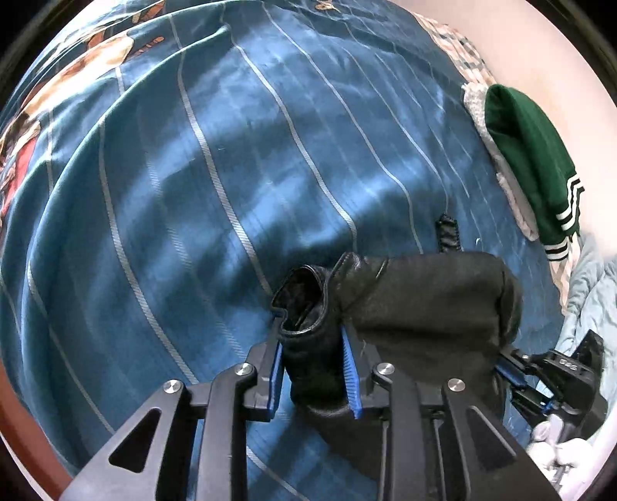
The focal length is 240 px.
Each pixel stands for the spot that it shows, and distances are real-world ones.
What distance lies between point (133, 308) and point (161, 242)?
0.131ft

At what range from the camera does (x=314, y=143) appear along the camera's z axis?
0.16 metres

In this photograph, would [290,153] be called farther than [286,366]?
Yes

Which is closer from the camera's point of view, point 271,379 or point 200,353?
point 271,379

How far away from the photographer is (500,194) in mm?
303

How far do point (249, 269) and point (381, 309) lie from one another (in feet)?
0.28

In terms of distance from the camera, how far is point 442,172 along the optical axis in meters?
0.22

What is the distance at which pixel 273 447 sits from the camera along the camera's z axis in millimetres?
120

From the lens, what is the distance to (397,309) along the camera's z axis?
0.15 meters

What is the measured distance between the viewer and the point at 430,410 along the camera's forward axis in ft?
0.21

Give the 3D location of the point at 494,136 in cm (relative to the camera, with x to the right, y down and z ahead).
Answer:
(31.5, -21.7, 26.8)

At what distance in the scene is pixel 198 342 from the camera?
114 millimetres

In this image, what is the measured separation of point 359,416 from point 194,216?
0.417 ft

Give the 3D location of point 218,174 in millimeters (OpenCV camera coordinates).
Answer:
(-56, -54, 131)

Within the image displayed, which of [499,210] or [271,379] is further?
[499,210]

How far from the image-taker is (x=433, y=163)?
0.687 feet

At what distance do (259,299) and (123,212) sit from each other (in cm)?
9.6
